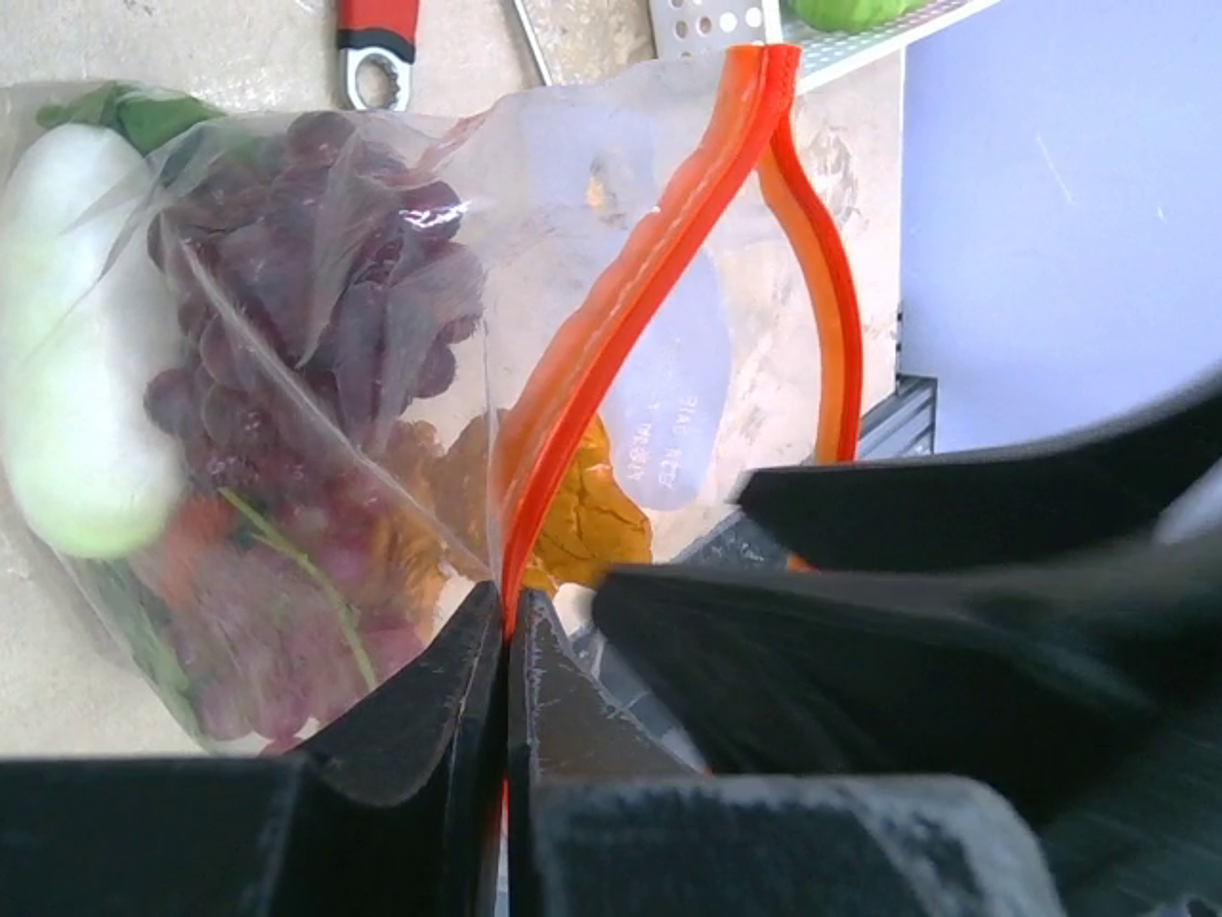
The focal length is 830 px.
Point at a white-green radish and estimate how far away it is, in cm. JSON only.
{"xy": [81, 323], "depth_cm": 23.8}
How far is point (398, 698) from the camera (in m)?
0.091
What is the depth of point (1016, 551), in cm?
18.5
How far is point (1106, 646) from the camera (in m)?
0.109
